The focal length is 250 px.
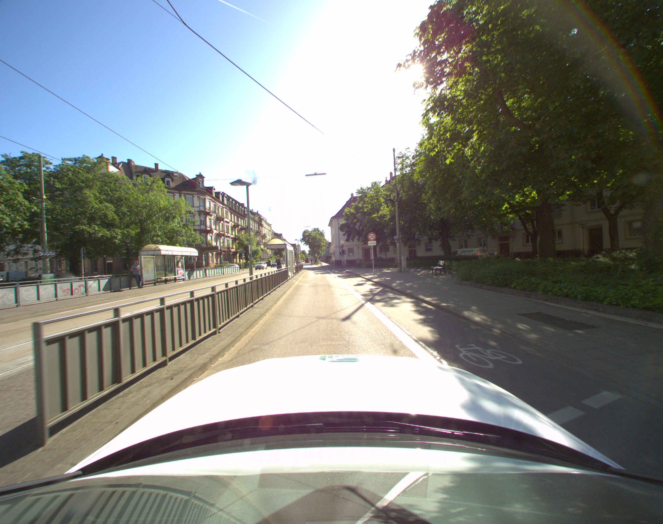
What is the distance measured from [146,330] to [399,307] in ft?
20.0

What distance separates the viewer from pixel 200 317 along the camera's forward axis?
431 centimetres

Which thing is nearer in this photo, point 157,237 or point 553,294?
point 553,294

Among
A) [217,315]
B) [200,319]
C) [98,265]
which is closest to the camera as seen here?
[200,319]

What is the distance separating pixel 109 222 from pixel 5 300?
20.1m

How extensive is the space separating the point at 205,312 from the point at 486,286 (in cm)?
901

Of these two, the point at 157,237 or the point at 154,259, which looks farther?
the point at 157,237

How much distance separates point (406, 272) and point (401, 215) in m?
8.12

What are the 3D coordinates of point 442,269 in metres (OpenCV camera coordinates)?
(7.64, 0.59, 17.74)

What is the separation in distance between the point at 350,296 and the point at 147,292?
12.4 meters

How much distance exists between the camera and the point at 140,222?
2871 cm

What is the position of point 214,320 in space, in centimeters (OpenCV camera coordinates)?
(-237, 116, 486)

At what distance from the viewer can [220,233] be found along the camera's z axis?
55519 mm

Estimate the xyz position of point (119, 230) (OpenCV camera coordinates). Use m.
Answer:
(-21.18, -2.93, 24.28)

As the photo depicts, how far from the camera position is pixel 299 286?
1401 centimetres

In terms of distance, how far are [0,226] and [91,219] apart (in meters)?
9.13

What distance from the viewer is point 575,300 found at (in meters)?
5.91

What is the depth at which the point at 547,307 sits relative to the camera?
6.07m

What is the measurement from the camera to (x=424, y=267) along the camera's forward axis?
21327 millimetres

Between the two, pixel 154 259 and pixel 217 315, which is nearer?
pixel 217 315

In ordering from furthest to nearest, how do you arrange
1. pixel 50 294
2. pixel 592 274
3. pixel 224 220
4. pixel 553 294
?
pixel 224 220, pixel 50 294, pixel 592 274, pixel 553 294

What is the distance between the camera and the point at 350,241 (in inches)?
2080

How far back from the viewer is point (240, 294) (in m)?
6.45
